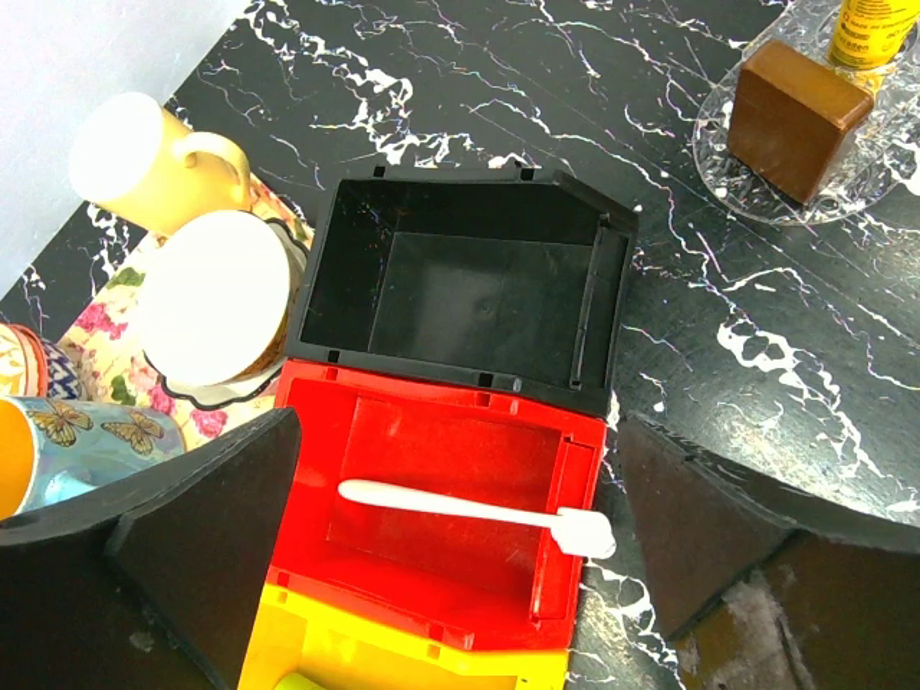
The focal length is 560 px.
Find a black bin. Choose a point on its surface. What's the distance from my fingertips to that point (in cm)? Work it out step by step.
Where the fingertips would meet: at (454, 423), depth ≈ 14.9 cm
Black bin: at (477, 279), depth ≈ 37.6 cm
Forward = object depth - fingertip depth = 37.6 - 14.9 = 22.7 cm
Right of the fingertips ≈ 1.2 cm
Down from the fingertips ≈ -6.7 cm
Total distance = √(forward² + right² + down²) = √(22.7² + 1.2² + (-6.7)²) = 23.7 cm
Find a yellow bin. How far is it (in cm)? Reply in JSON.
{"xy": [302, 636], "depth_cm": 35.7}
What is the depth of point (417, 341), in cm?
38.1
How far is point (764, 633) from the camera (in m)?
0.078
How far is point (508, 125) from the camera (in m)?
0.398
